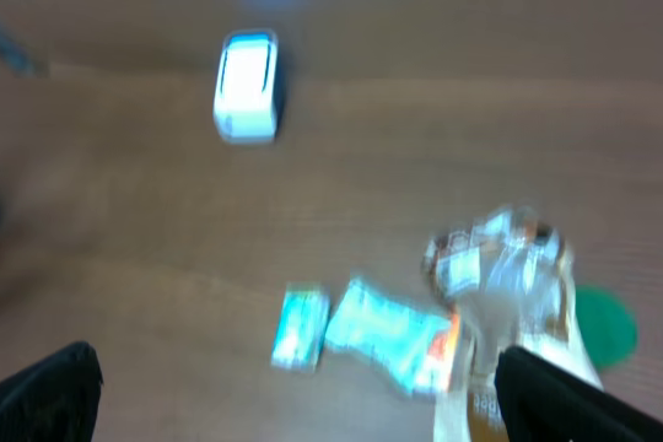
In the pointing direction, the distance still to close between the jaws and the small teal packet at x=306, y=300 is 29.1 centimeters.
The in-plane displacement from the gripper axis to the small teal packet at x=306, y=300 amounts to 0.3 centimeters left and 19.2 centimeters down.
